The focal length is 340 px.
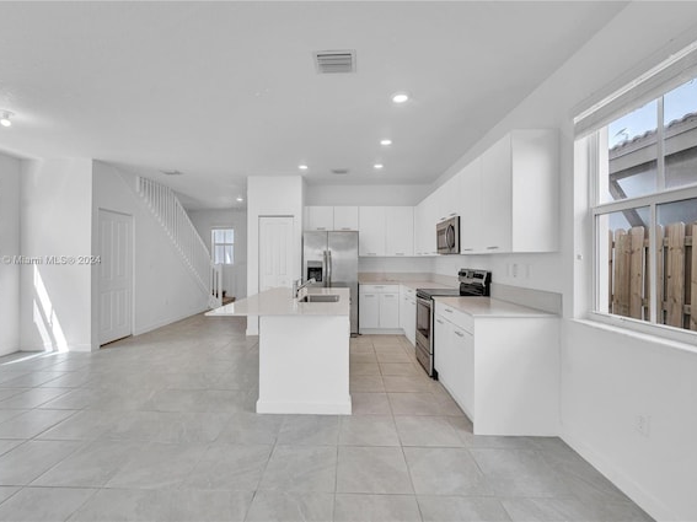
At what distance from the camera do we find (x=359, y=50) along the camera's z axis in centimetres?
230

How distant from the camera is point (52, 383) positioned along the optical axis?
3.50 metres

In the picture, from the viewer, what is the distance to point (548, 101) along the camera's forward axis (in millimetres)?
2706

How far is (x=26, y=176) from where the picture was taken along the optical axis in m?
4.72

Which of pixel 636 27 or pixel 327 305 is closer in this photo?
pixel 636 27

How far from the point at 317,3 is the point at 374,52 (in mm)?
570

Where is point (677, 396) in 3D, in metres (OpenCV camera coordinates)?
(1.53, 0.63, 1.64)

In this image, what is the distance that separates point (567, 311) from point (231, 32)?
2924 millimetres

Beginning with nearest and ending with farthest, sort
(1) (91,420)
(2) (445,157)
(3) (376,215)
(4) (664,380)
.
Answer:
(4) (664,380)
(1) (91,420)
(2) (445,157)
(3) (376,215)

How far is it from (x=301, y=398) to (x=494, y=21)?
3.05 meters

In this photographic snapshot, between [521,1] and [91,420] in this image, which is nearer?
[521,1]

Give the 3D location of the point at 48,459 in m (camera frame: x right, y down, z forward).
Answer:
(-2.00, 1.32, 2.18)

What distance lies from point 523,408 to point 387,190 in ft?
15.2

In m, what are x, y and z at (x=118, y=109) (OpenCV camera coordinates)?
(-2.19, -1.44, 3.15)

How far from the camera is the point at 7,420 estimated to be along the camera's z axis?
2.69 meters

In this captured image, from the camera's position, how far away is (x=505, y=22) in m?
2.04

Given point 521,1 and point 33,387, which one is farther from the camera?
point 33,387

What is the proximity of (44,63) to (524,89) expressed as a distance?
12.0 ft

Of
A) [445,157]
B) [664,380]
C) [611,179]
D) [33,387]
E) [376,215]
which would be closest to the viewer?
[664,380]

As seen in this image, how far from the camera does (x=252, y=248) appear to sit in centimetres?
569

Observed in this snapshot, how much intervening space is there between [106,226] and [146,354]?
6.88ft

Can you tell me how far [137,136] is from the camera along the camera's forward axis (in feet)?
12.7

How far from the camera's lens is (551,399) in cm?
257
